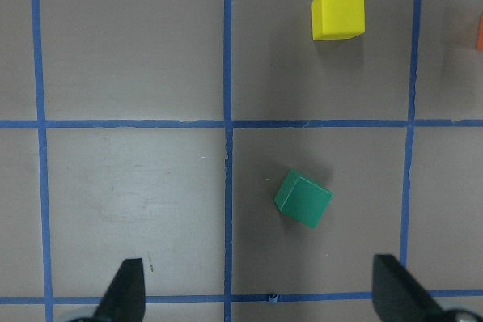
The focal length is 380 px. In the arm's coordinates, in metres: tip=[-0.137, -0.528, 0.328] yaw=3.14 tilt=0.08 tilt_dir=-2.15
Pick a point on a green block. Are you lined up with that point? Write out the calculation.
Green block: pixel (300, 199)
Going straight down, the gripper lands at: (227, 161)
Offset right in the picture ≈ 0.085 m
Offset up in the picture ≈ -0.042 m
Picture right, in the arm's axes = (cos(yaw), sin(yaw)) = (cos(3.14), sin(3.14)) = (-1.000, 0.002)
Picture up, in the arm's axes = (-sin(yaw), cos(yaw)) = (-0.002, -1.000)
Move = offset right * picture right + offset up * picture up = 0.085 * (-1.000, 0.002) + (-0.042) * (-0.002, -1.000) = (-0.085, 0.042) m
Goal = tip + move = (-0.137, -0.528) + (-0.085, 0.042) = (-0.222, -0.486) m
Length of the move = sqrt((-0.085)^2 + 0.042^2) = 0.095 m
Lined up (within 0.02 m)? 0.095 >= 0.02, so no
